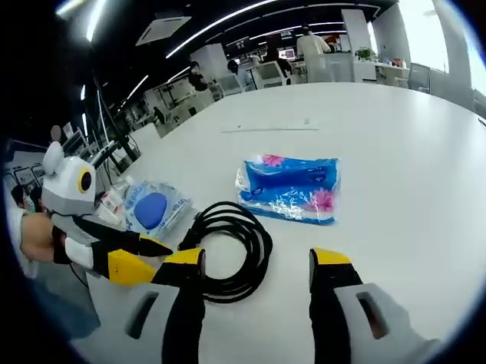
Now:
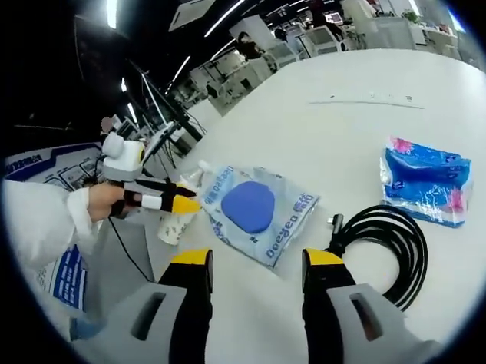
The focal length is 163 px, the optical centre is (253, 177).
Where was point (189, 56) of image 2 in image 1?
[147, 75]
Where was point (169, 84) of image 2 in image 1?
[123, 101]
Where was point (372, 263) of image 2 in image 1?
[225, 251]
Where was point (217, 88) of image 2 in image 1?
[165, 114]
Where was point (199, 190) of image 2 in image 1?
[123, 200]
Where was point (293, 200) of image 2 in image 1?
[174, 203]
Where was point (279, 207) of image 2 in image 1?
[167, 210]
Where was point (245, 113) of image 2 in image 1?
[173, 140]
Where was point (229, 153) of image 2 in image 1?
[150, 173]
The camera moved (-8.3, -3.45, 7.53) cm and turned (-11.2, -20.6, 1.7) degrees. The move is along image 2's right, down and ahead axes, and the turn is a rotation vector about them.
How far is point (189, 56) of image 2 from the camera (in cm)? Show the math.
In image 1: (147, 75)
Lens distortion: too large to triangulate
Depth by eye: about 380.0 cm
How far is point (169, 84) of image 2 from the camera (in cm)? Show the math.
In image 1: (123, 101)
Lens distortion: too large to triangulate
Depth by eye: about 404.7 cm
